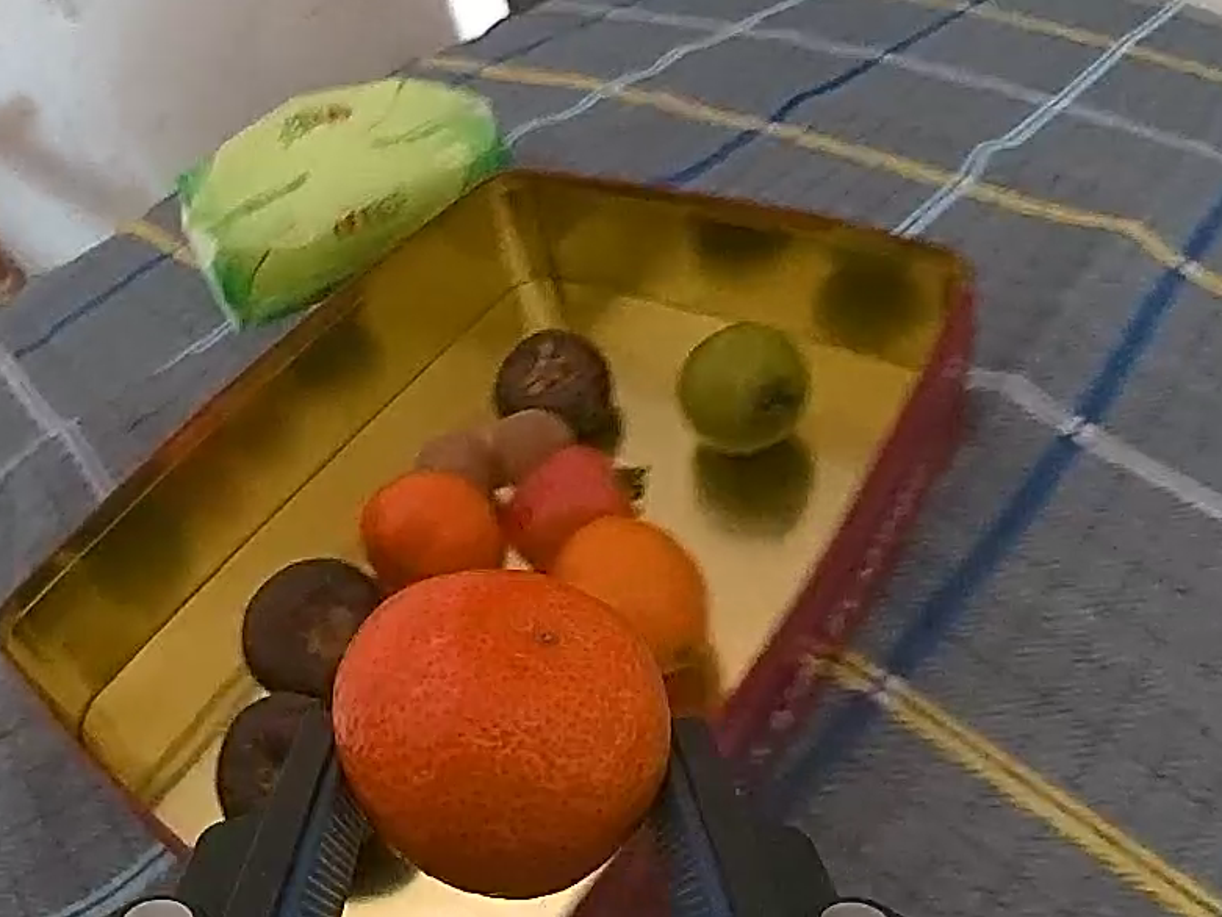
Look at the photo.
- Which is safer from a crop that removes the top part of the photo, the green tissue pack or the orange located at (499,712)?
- The orange.
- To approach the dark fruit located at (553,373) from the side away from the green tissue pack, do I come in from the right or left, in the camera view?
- Right.
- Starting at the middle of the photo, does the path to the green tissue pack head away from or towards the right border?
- Away from.
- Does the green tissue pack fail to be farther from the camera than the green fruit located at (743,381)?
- No.
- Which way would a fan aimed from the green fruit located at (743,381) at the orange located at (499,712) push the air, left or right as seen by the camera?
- Left.
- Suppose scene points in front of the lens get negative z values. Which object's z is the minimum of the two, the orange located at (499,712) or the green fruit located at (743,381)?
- The green fruit.
